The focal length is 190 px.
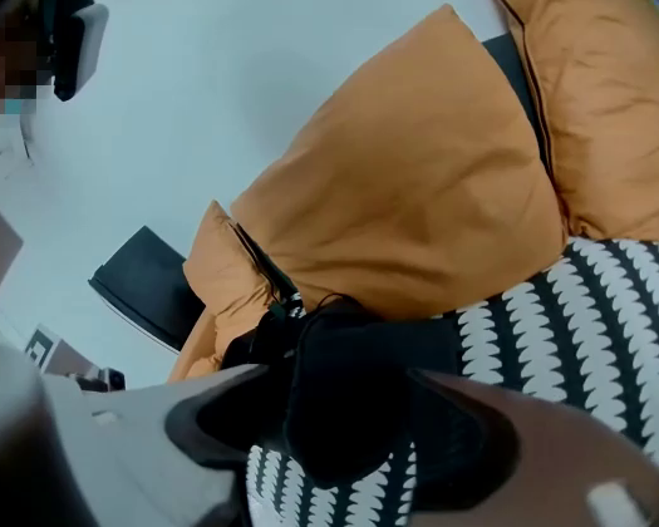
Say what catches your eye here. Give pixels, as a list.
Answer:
- backpack [345,432]

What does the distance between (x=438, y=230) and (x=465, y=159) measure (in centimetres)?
8.6

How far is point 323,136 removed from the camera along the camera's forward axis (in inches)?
8.46

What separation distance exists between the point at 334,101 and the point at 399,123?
0.316 ft

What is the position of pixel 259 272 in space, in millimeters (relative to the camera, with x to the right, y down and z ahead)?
(-200, 25, 524)

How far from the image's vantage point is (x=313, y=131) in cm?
22.5

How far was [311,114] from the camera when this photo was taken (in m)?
0.352

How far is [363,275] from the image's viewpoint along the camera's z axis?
271 millimetres

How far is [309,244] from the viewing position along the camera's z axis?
0.298m

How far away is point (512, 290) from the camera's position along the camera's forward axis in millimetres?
192

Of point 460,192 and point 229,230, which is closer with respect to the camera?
point 460,192

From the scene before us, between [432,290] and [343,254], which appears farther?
[343,254]

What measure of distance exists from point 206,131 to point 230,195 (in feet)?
0.654

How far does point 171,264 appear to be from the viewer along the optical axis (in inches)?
31.59

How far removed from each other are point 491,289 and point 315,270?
10.47 inches

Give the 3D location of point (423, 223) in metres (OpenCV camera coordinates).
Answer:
(0.110, -0.048, 0.209)

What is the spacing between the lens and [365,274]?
0.883 feet

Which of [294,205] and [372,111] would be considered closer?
[372,111]
